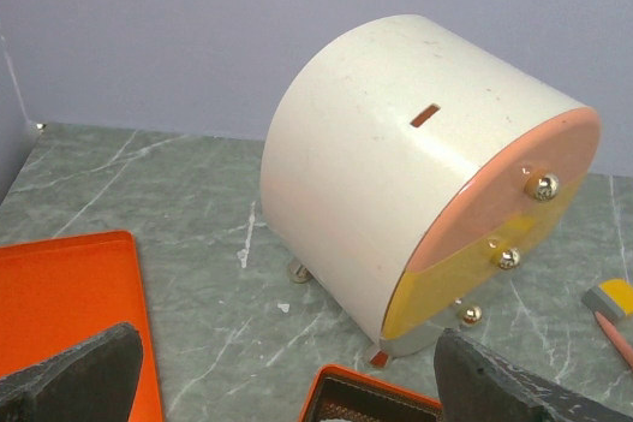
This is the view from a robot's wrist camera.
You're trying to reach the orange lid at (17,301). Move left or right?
Left.
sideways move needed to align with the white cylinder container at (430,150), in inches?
Right: 3.3 inches.
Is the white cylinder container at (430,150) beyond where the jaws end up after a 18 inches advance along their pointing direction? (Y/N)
N.
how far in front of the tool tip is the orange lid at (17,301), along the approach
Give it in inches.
8.2 inches.
